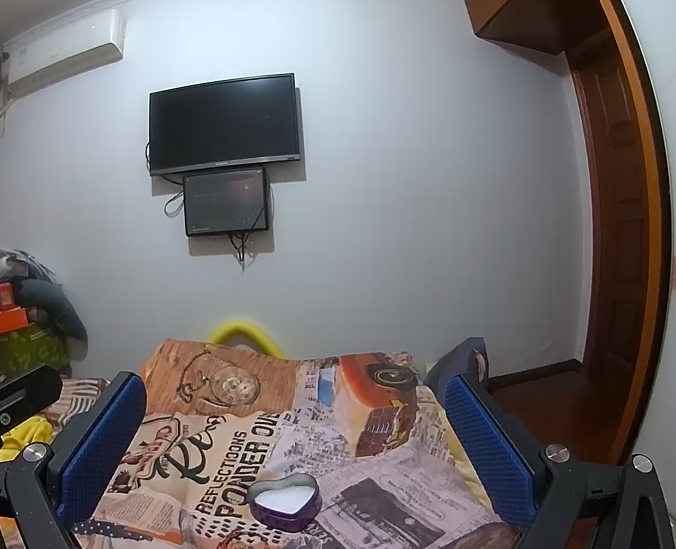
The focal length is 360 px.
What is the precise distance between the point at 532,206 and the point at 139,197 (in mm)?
2115

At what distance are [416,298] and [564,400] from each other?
3.604 ft

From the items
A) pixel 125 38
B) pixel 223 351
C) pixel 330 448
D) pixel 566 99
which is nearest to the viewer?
pixel 330 448

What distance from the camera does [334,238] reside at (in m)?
1.686

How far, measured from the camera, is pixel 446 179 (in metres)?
1.713

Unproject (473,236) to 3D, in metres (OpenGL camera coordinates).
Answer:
(0.713, 0.195, -1.765)

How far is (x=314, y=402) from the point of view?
866 millimetres

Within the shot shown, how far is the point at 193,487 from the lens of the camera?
1.456 ft

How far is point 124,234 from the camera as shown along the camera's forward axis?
5.149 feet

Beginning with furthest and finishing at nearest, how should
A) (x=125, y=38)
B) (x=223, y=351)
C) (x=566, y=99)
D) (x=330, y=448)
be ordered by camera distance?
(x=566, y=99) > (x=125, y=38) > (x=223, y=351) > (x=330, y=448)

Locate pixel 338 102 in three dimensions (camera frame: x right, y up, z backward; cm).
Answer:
(2.0, 84.3, -161.2)

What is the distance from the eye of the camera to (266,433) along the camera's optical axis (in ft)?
1.985

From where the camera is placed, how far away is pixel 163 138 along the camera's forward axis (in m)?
1.468

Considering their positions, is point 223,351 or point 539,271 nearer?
point 223,351

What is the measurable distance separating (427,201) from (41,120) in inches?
89.75

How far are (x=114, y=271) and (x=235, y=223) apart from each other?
724 mm

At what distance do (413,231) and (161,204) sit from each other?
1.252 meters

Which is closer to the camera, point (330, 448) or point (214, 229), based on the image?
point (330, 448)

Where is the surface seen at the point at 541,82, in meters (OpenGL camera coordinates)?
(1.305, 1.169, -1.710)

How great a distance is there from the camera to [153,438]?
2.123ft

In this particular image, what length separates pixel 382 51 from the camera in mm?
1601

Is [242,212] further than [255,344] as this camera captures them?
No

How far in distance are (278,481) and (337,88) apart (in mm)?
1683
